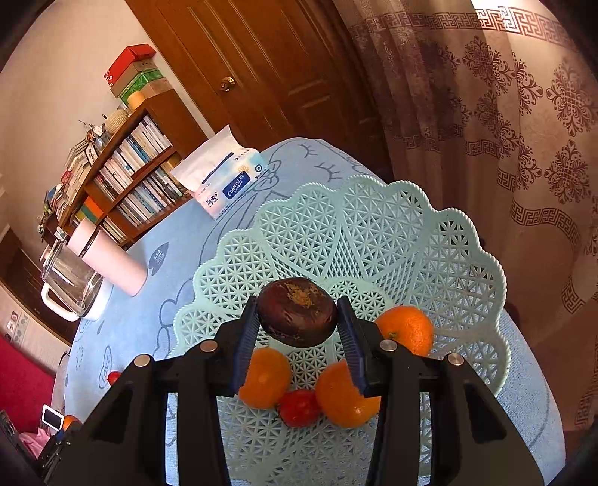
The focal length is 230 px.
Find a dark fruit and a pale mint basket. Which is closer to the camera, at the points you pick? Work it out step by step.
Dark fruit: at (295, 311), depth ≈ 10.6 cm
Pale mint basket: at (372, 242), depth ≈ 17.1 cm
Comparison: 10.6 < 17.1
Answer: dark fruit
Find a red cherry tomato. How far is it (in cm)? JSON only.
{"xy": [298, 407], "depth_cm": 11.1}
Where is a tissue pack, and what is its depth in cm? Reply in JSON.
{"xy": [221, 169], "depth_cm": 34.5}
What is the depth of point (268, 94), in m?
0.898
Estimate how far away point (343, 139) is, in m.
1.042
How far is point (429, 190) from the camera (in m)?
0.725
